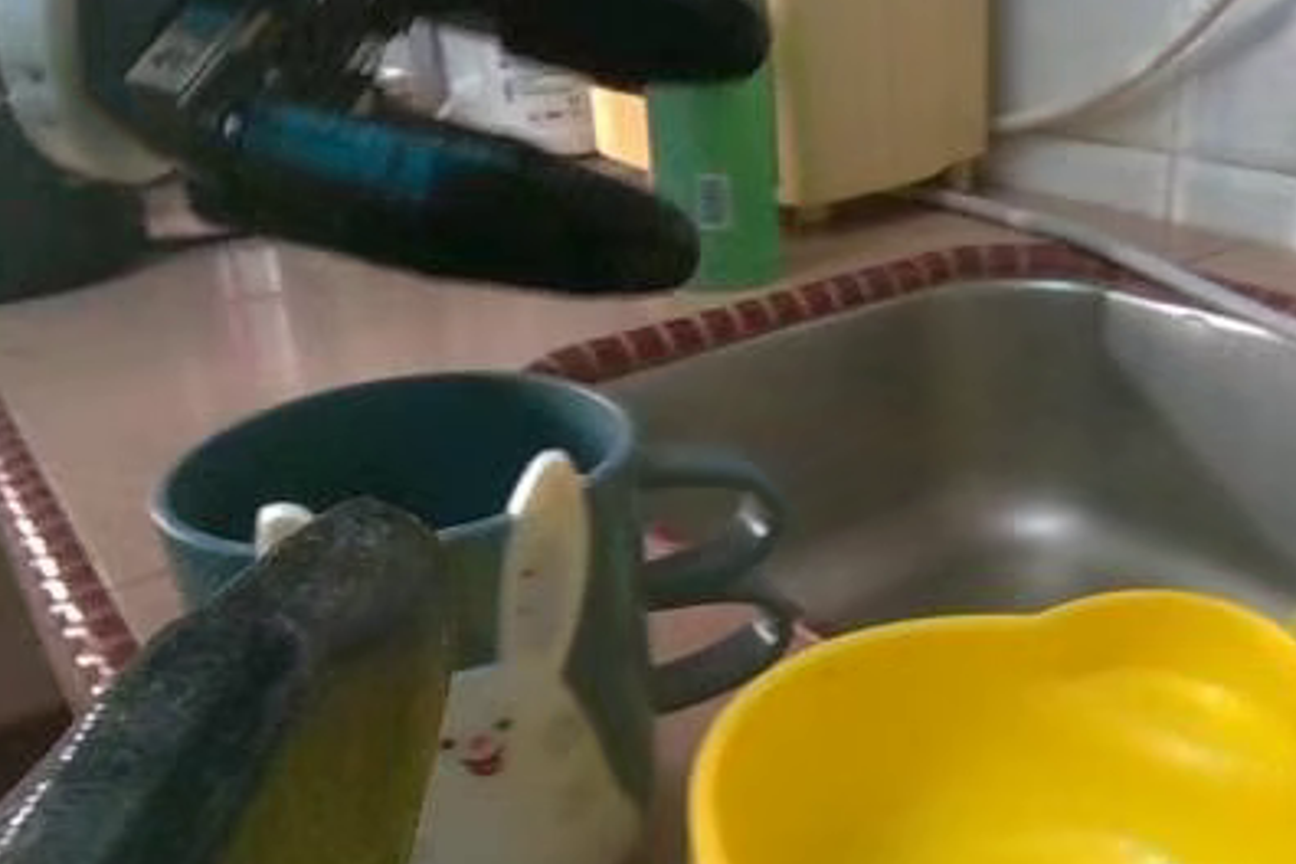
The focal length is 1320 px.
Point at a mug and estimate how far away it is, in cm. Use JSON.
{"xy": [525, 839], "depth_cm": 23.0}
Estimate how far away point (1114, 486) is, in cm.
68.3
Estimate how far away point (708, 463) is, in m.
0.256
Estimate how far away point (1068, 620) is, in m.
0.243
